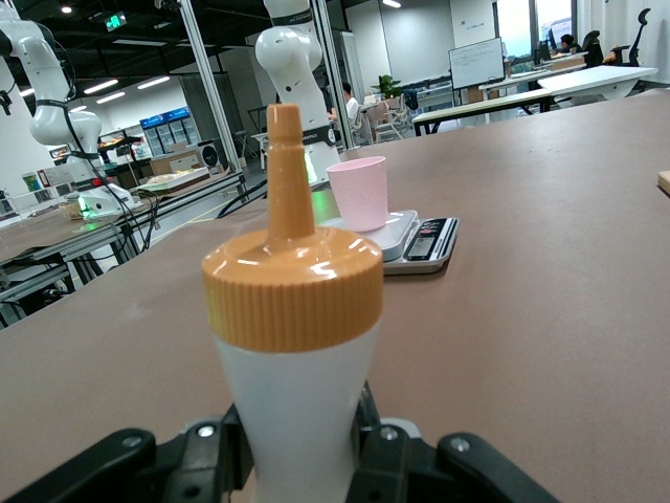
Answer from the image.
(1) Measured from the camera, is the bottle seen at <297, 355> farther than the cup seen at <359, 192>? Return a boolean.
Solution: false
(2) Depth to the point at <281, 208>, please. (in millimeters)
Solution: approx. 92 mm
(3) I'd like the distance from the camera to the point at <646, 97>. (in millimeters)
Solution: approx. 1255 mm
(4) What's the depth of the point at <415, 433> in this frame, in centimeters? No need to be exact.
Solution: approx. 17 cm
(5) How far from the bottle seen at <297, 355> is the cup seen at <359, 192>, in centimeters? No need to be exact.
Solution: approx. 41 cm
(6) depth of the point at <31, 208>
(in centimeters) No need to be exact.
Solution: approx. 201 cm
